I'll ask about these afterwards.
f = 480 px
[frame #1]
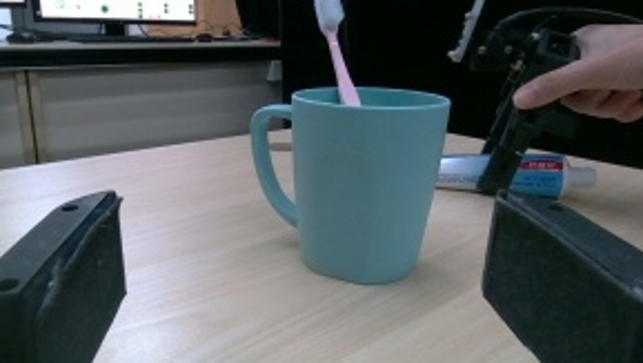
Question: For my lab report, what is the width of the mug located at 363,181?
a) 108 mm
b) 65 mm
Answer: a

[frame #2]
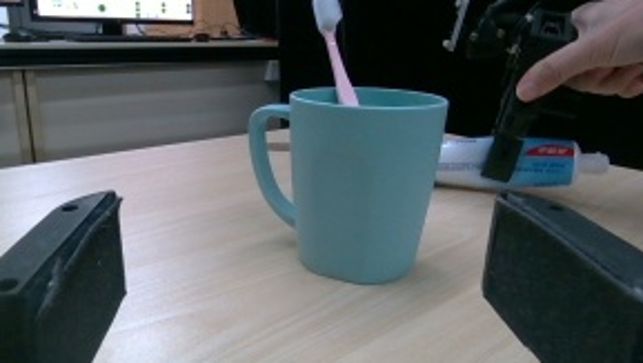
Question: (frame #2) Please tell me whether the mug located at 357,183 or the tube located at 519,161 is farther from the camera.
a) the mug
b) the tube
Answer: b

